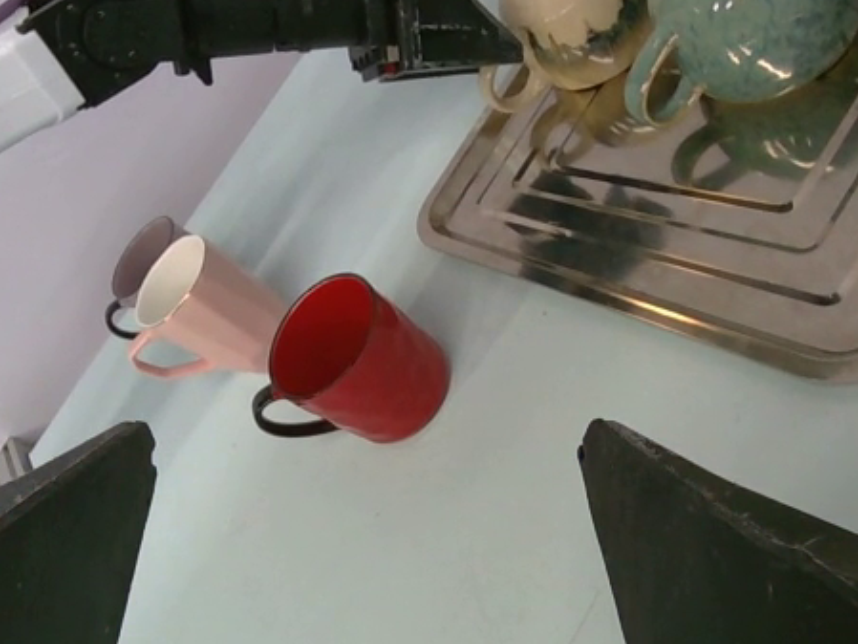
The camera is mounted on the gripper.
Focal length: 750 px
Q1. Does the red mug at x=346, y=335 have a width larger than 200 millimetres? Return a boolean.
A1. False

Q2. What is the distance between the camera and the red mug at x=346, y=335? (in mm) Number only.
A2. 510

